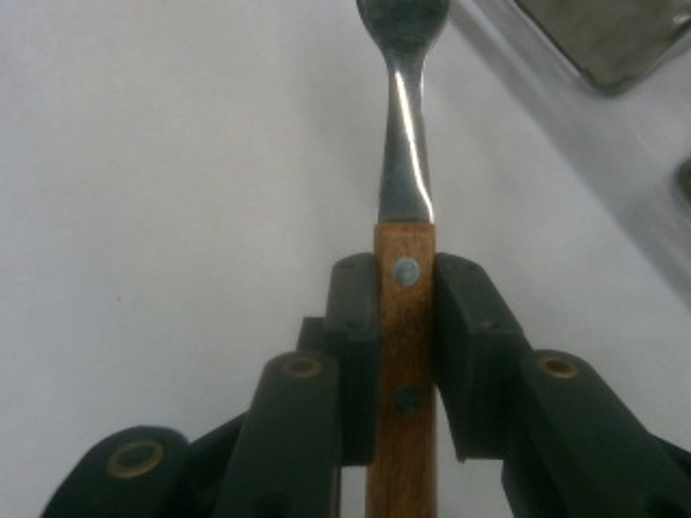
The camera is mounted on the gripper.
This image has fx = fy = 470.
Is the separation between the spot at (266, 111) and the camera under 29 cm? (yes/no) yes
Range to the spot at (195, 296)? Estimated at 15.4 cm.
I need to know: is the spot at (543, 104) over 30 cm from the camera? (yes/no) no
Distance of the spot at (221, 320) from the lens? 15.2 cm from the camera.
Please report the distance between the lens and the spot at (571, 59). It's about 16.1 cm away.
